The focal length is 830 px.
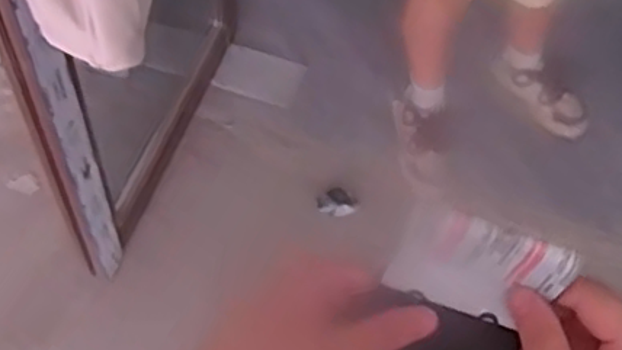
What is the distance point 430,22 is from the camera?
1616mm

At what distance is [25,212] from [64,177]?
506 mm

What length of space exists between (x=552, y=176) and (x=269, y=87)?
669mm

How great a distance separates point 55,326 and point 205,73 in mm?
607

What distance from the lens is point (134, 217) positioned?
64.99 inches

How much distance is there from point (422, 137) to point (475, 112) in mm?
131

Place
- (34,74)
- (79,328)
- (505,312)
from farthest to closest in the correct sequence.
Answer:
(79,328)
(34,74)
(505,312)

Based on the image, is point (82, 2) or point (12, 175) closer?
point (82, 2)

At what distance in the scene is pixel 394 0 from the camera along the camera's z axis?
1928 millimetres

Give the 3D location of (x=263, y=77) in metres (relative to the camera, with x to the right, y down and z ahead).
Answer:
(-0.108, -0.222, 1.887)

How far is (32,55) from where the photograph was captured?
103.2 centimetres

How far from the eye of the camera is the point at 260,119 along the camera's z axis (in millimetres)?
1865

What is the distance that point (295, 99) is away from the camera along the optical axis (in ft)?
6.16

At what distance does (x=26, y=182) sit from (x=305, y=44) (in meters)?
0.68

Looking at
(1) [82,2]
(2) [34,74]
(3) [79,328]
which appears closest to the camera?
(1) [82,2]

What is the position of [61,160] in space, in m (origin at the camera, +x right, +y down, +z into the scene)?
(-0.368, -0.021, 1.223)

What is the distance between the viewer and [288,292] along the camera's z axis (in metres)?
0.39

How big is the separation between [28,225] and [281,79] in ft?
2.08

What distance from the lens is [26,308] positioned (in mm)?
1615

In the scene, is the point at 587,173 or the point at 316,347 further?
the point at 587,173

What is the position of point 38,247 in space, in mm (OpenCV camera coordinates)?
(-549, 146, 1668)

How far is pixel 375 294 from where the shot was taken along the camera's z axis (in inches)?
15.01

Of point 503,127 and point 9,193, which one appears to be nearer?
point 9,193
